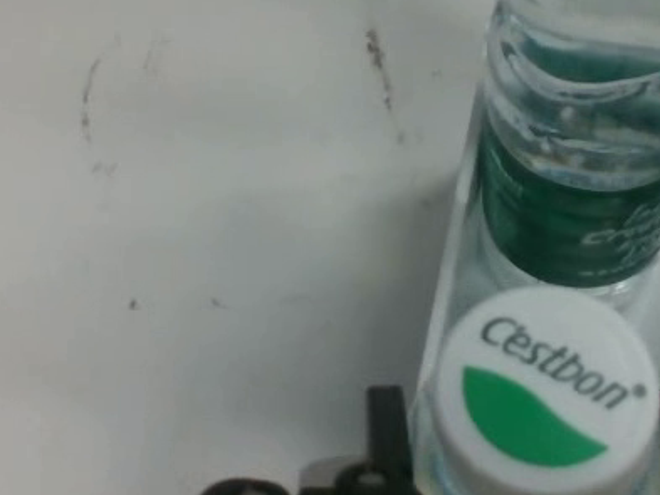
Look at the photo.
* **farthest of the surface at (419, 113) and the cap at pixel (543, 405):** The surface at (419, 113)
* **the cap at pixel (543, 405) / the surface at (140, 287) distance:** 23.7 cm
* **distance between the surface at (222, 477) and the surface at (576, 415):** 20.4 cm
* **camera-nearest of the surface at (576, 415) and the surface at (222, 477):** The surface at (576, 415)
